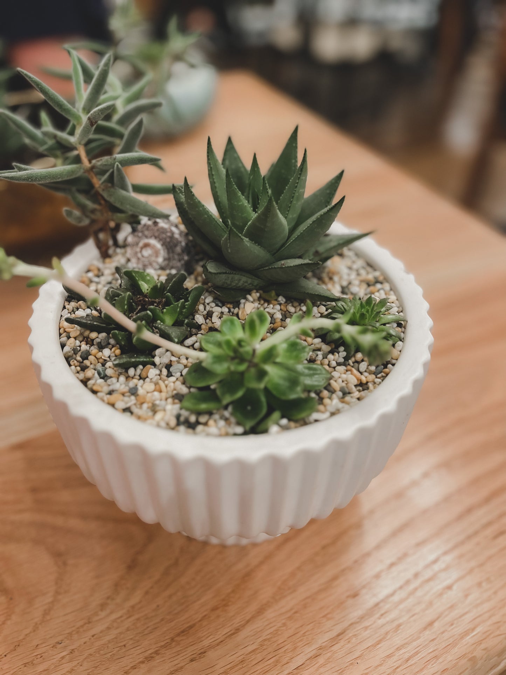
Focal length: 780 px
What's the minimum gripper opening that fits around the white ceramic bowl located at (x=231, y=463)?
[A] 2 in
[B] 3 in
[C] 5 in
[C]
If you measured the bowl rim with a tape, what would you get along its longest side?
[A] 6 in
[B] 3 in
[A]
